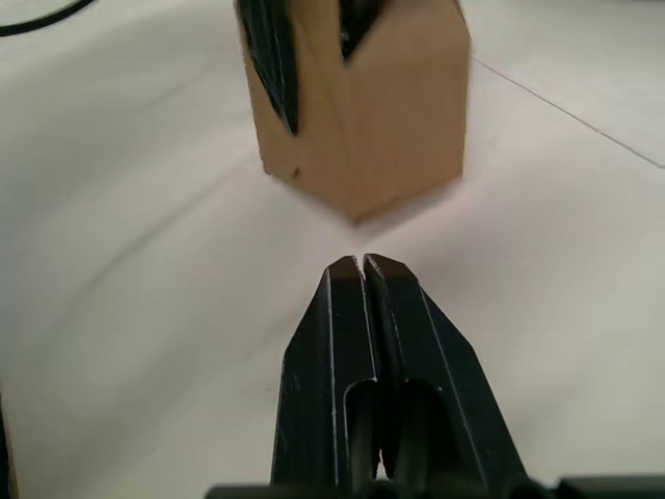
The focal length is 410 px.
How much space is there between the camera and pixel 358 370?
0.201ft

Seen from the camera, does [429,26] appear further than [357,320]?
Yes

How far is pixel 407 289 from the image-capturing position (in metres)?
0.075

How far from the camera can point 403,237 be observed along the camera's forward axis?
0.701ft

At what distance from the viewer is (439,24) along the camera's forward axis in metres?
0.163

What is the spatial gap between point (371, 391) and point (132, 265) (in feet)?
0.624

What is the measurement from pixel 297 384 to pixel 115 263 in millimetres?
191

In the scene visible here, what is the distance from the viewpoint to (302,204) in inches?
9.01

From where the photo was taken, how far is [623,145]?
0.828 ft

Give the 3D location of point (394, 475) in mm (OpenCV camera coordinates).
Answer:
(10, 37, 65)

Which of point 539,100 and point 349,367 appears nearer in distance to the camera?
point 349,367

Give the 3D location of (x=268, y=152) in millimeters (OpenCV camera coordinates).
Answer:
(-34, -51, 221)

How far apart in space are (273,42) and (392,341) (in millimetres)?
139

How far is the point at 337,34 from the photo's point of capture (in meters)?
0.144

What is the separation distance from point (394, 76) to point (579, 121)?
0.176m

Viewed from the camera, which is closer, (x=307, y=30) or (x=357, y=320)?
(x=357, y=320)

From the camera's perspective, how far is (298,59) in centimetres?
16.3

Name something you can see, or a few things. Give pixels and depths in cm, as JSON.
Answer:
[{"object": "box", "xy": [353, 115], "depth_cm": 16.1}]
